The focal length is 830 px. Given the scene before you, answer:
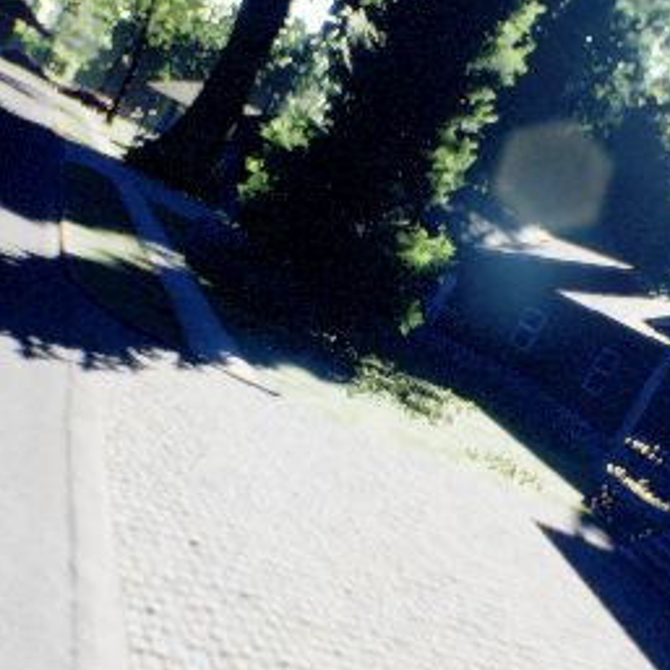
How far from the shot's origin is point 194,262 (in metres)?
24.6

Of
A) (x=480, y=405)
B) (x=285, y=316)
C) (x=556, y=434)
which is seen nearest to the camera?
(x=285, y=316)

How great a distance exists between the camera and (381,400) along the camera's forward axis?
19.0 m

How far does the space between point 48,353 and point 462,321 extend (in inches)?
846

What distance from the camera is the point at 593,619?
1139 cm

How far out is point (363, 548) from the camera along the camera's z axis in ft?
31.8

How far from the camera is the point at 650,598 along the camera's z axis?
46.0 ft

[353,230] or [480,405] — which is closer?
[353,230]

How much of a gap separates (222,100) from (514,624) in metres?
41.8

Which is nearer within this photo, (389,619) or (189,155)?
(389,619)

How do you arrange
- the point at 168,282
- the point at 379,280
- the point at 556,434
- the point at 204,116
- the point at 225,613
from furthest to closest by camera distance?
1. the point at 204,116
2. the point at 556,434
3. the point at 379,280
4. the point at 168,282
5. the point at 225,613

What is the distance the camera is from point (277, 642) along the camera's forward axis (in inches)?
264

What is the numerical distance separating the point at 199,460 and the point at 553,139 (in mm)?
44077

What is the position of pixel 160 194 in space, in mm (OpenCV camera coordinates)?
(-7742, -6384, 38956)

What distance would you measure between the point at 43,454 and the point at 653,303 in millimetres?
26897

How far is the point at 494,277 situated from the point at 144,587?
2515 centimetres

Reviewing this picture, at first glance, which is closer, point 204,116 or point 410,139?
point 410,139

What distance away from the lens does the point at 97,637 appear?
576 cm

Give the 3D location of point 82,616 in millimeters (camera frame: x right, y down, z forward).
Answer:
(-1707, 1936, 5901)

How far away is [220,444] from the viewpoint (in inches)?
413

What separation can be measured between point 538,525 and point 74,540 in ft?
33.6

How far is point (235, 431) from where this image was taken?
1134cm

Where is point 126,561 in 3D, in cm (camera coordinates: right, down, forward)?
(-164, 182, 687)
